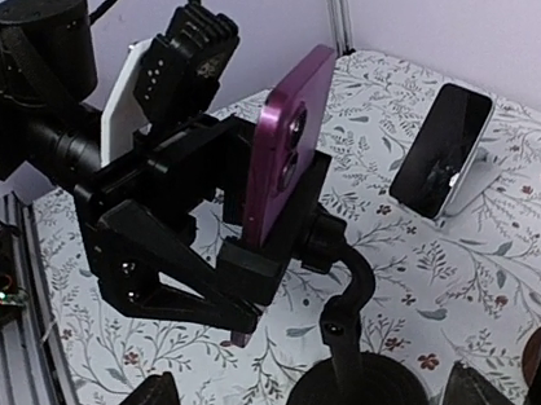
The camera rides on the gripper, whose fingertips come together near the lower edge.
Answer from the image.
The purple phone at (286, 131) sits 8.2 centimeters from the gripper's fingertips.
